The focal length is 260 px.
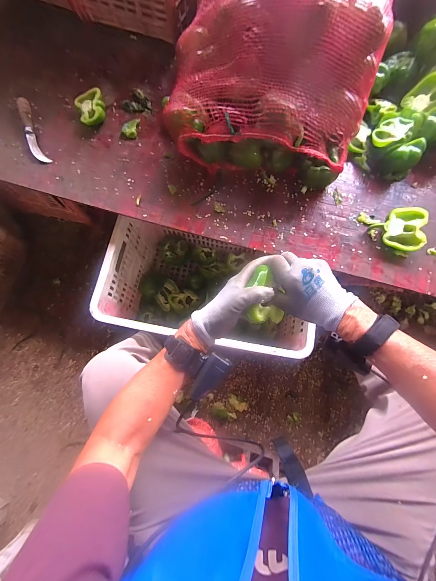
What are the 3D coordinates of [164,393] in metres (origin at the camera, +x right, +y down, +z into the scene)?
(-0.073, 0.140, 0.352)

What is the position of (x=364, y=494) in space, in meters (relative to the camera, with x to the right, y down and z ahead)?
(0.240, 0.336, 0.426)

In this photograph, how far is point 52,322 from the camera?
0.95 m

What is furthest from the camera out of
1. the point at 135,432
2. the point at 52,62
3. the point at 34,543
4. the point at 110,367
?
the point at 52,62

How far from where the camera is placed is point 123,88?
27.67 inches

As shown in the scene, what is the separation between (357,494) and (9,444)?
1078 mm

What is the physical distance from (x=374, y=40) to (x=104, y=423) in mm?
736

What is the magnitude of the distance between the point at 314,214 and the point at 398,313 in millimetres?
534

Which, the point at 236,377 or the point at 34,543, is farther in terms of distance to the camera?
the point at 236,377

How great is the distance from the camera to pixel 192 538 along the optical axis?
244mm

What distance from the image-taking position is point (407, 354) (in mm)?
324

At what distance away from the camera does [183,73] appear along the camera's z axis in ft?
1.67

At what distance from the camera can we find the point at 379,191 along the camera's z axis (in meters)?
0.62

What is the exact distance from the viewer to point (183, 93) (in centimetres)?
50.1

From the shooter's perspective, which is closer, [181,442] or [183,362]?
[183,362]

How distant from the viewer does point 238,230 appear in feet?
1.90

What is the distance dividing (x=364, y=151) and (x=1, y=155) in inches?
34.81

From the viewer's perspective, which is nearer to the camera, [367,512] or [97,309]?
[367,512]

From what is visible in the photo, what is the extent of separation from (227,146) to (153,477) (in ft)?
2.15

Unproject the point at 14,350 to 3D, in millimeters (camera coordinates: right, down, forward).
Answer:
(-734, 218, 937)

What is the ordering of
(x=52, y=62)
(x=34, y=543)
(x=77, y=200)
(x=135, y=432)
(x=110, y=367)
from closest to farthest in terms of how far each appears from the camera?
(x=34, y=543) < (x=135, y=432) < (x=110, y=367) < (x=77, y=200) < (x=52, y=62)

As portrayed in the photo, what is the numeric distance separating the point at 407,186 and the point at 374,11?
0.35 m

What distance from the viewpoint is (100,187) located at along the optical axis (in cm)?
60.4
